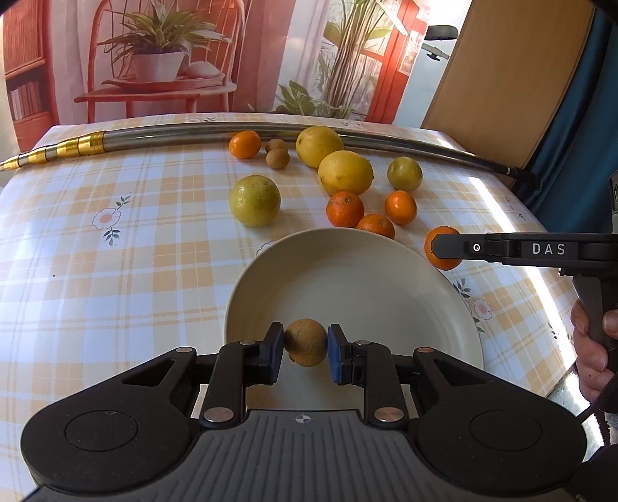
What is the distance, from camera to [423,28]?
0.580 m

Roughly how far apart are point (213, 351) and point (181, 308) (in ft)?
0.138

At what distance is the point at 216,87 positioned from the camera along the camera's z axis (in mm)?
650

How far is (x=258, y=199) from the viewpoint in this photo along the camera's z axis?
24.2 centimetres

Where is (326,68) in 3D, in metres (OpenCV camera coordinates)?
(0.064, -0.528, 0.669)

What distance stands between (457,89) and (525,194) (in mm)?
351

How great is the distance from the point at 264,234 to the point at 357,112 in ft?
2.301

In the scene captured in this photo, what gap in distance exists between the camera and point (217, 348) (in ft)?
0.609

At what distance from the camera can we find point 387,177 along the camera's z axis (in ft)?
1.202

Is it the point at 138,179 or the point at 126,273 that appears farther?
the point at 138,179

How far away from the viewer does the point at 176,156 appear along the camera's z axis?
1.058 ft

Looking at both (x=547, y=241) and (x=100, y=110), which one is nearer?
(x=547, y=241)

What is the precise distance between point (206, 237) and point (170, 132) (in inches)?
7.34

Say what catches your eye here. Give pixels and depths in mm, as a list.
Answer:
- checked tablecloth [115, 270]: 203 mm
- cream plate [359, 281]: 244 mm
- small brownish-yellow fruit [305, 342]: 136 mm
- metal pole [162, 135]: 321 mm

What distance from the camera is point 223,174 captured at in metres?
0.313

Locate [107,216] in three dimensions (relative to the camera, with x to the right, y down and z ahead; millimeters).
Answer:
(-194, -44, 237)

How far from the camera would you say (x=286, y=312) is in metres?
0.211

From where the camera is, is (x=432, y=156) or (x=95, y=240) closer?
(x=95, y=240)
